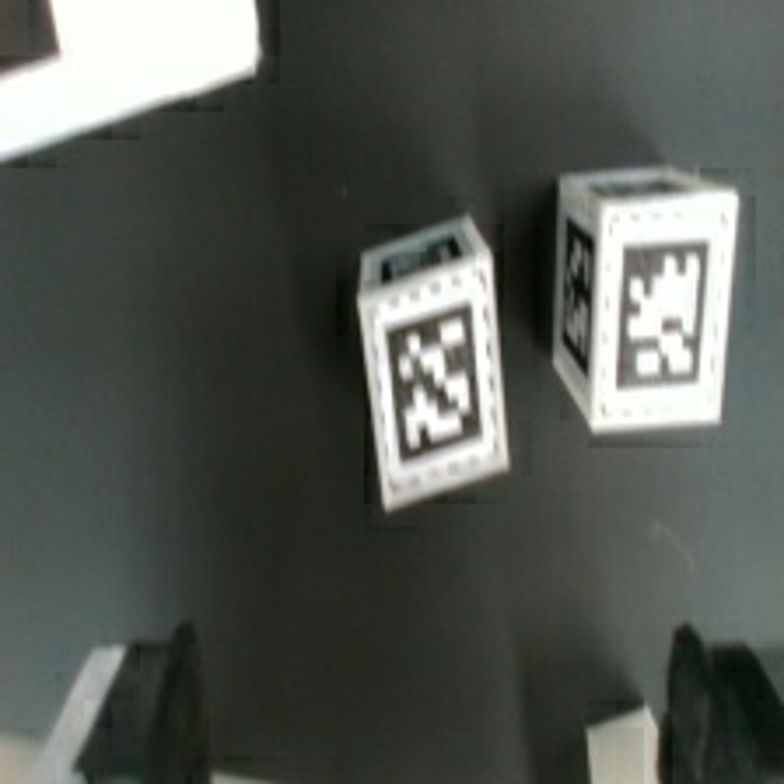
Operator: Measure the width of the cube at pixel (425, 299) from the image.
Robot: Just about 1.2 in.
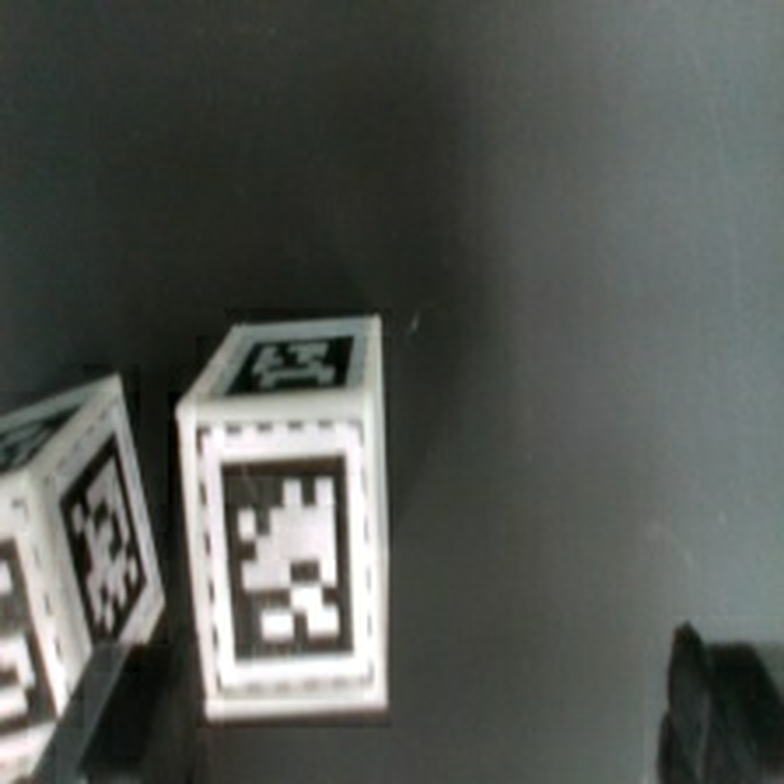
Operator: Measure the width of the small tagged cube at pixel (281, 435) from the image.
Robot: Just about 1.2 in.
